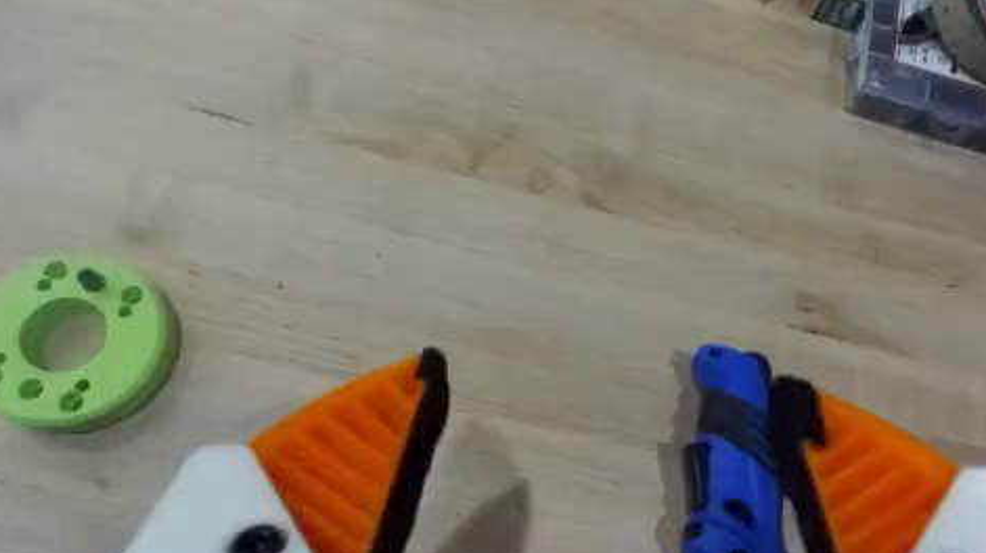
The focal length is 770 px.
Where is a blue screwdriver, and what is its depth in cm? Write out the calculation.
Pixel: (731, 531)
Edges: (683, 539), (781, 539)
Size in pixels = 781 - 683 = 98 px
Real size: about 4.8 cm
Distance = focal length * real size / size in pixels = 770 * 4.8 / 98 = 37.7 cm
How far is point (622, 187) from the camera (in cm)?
46.7
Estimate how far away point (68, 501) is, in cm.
36.1
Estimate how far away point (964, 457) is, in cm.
44.6
